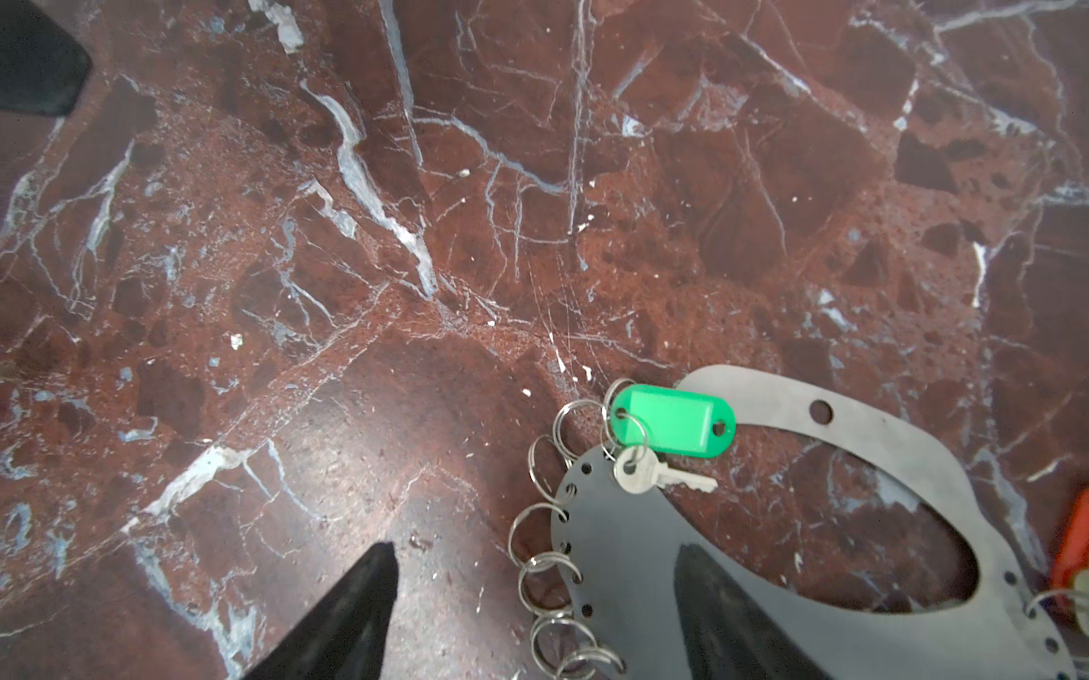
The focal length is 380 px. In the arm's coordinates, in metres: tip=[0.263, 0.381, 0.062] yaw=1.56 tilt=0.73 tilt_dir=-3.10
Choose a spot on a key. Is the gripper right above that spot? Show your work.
Key: pixel (637, 471)
Where the gripper would land: (533, 523)
Offset right in the picture ≈ 0.038 m
Offset up in the picture ≈ 0.017 m
Picture right, in the arm's axes = (cos(yaw), sin(yaw)) = (cos(1.56), sin(1.56)) = (0.011, 1.000)
Picture up, in the arm's axes = (-sin(yaw), cos(yaw)) = (-1.000, 0.011)
Move = offset right × picture right + offset up × picture up = 0.038 × (0.011, 1.000) + 0.017 × (-1.000, 0.011) = (-0.017, 0.038) m
Goal = tip + move = (0.263, 0.381) + (-0.017, 0.038) = (0.246, 0.419) m
Length of the move = √((-0.017)² + 0.038²) = 0.042 m
Lined up (within 0.02 m)? 0.042 ≥ 0.02, so no
